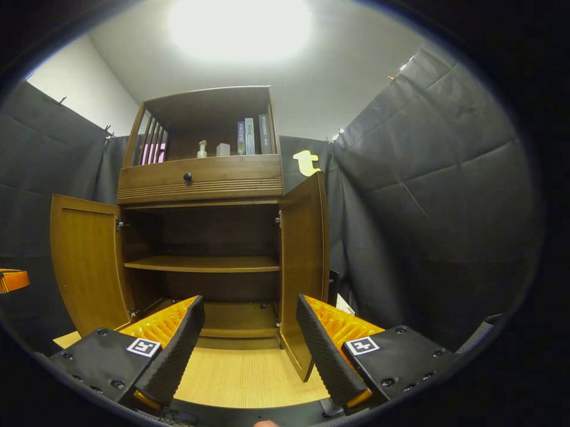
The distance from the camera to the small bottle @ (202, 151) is 760 mm.
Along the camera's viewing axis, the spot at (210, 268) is 492 mm out.
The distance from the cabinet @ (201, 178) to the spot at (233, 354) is 666 mm.
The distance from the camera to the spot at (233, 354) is 450 mm.
